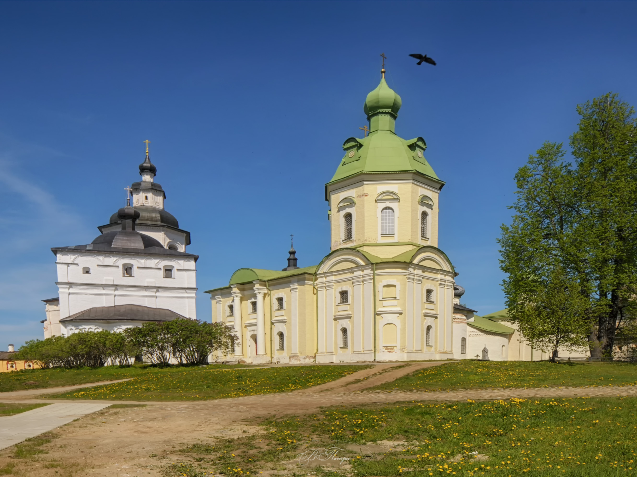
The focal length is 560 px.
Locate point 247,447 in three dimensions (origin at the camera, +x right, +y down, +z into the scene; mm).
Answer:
(-1111, 3272, 8770)

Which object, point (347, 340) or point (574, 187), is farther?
point (347, 340)

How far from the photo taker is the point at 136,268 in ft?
147

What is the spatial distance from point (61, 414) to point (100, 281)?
32.3 meters

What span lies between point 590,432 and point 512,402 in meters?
2.94

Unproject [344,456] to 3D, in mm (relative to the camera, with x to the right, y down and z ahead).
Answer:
(379, 3162, 8070)

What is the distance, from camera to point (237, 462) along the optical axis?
7.86 m

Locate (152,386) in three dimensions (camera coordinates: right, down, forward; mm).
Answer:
(-5960, 5330, 20245)

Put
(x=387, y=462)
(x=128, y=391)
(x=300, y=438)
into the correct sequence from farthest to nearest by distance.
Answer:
(x=128, y=391) > (x=300, y=438) > (x=387, y=462)

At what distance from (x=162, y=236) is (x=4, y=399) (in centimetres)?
3571

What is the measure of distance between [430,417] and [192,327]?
22406 millimetres

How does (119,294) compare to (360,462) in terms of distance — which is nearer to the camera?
(360,462)

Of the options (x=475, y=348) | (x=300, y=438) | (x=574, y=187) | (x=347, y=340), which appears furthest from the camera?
(x=475, y=348)

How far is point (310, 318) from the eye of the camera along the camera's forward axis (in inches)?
1327

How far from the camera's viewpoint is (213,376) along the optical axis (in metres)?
22.7

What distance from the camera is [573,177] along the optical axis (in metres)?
26.2

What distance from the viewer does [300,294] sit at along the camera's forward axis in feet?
112

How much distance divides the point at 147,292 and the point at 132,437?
36.3 meters

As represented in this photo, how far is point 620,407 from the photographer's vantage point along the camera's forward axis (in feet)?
35.8

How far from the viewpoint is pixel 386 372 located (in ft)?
70.2

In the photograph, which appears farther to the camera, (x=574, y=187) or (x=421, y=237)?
(x=421, y=237)

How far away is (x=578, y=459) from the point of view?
24.5ft

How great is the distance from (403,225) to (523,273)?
8.54 meters
